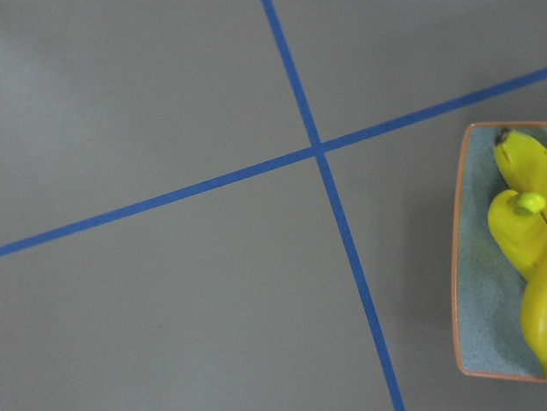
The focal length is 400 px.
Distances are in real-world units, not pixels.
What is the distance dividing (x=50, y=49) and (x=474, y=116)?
433 millimetres

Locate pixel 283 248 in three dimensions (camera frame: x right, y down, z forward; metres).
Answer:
(0.010, 0.043, 0.403)

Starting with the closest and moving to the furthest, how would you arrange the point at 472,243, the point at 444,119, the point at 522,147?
1. the point at 522,147
2. the point at 472,243
3. the point at 444,119

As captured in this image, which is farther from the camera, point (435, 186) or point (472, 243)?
point (435, 186)

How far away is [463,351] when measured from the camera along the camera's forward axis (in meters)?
0.331

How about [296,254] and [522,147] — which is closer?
[522,147]

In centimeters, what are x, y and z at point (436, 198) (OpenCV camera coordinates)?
(15.9, -0.7, 39.2)

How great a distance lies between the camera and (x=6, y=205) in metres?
0.422

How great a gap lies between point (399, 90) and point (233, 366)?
31.9 centimetres

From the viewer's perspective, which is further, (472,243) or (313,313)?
(313,313)

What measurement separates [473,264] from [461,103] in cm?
15.8

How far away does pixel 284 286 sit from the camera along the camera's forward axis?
1.323 feet

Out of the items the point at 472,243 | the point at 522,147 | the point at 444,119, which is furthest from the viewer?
the point at 444,119

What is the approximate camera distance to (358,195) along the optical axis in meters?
0.398

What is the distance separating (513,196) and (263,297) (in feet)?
0.779

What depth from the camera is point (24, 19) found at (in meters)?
0.418

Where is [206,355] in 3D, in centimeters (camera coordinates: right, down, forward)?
(-6.8, 15.2, 40.9)

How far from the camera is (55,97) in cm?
41.7

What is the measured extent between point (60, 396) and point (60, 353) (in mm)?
46

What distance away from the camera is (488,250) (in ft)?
1.122

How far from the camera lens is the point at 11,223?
0.422 meters

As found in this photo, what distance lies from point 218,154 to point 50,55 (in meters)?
0.204

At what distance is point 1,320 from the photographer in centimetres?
42.3
